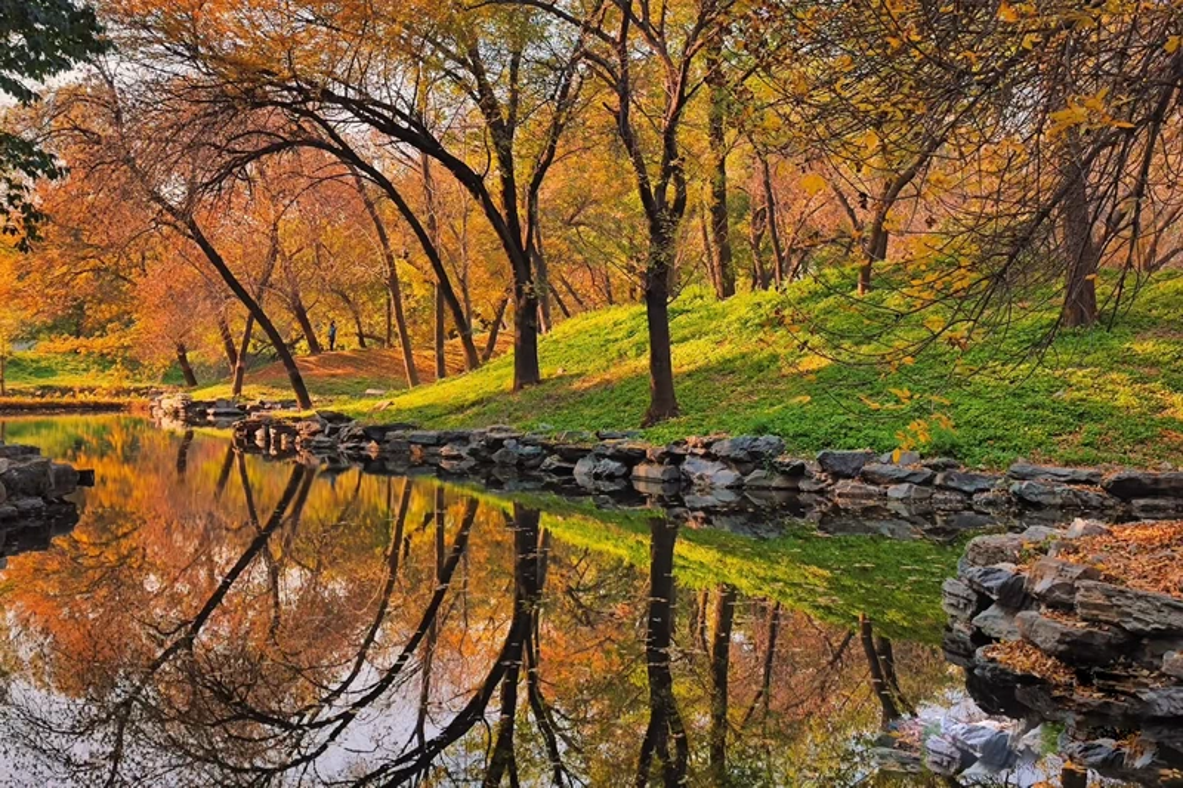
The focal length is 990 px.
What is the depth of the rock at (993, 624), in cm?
644.5
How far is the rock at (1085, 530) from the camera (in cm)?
756.1
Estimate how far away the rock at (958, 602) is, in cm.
707.0
